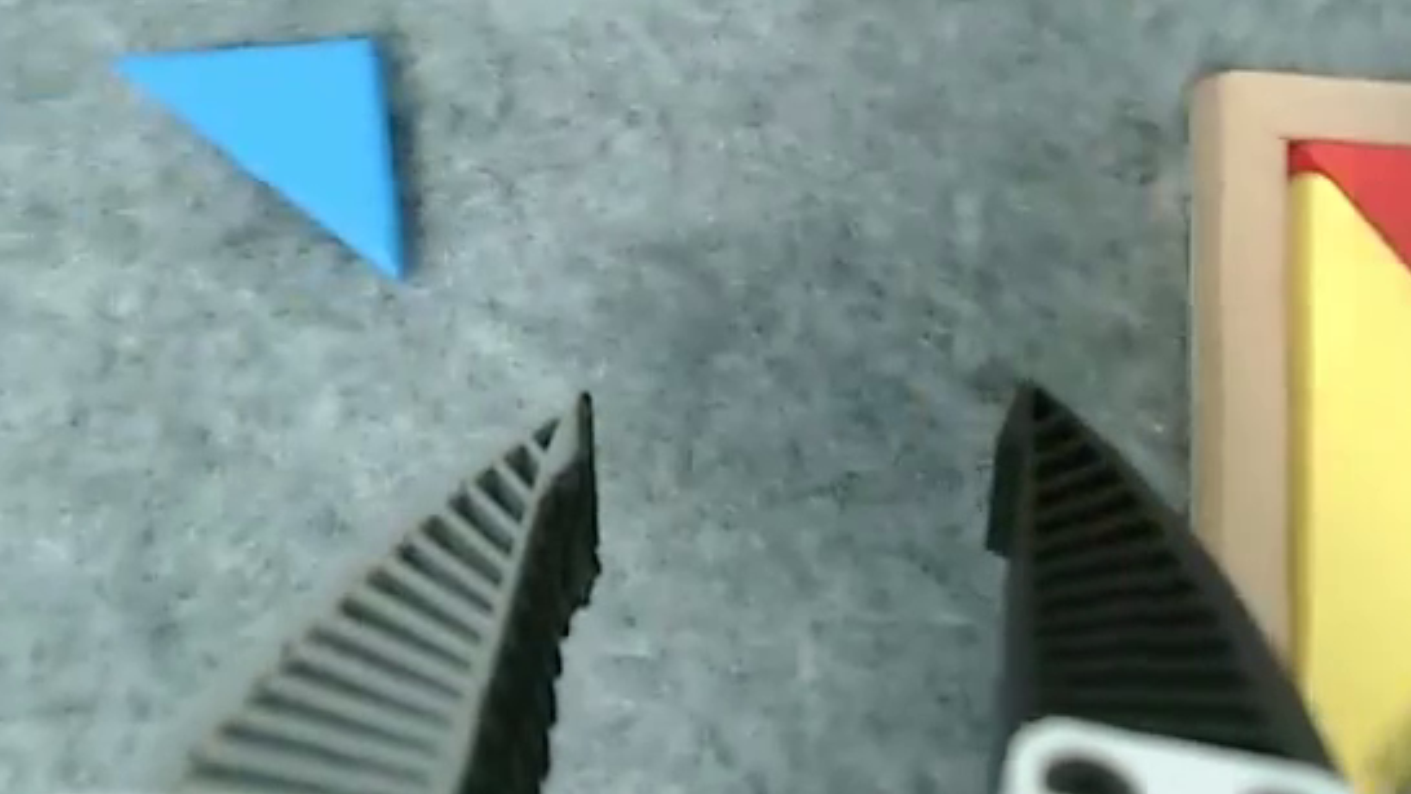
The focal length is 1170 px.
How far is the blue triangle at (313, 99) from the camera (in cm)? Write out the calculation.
Real span ≈ 2.3 cm
Edges: (256, 177), (362, 33)
Apparent span = √((362 - 256)² + (177 - 33)²) = 179 px
Depth = focal length · real span / apparent span = 1170 · 2.3 / 179 = 15.0 cm
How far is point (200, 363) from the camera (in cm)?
15.5
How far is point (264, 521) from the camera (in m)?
0.15
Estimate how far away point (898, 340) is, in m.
0.16
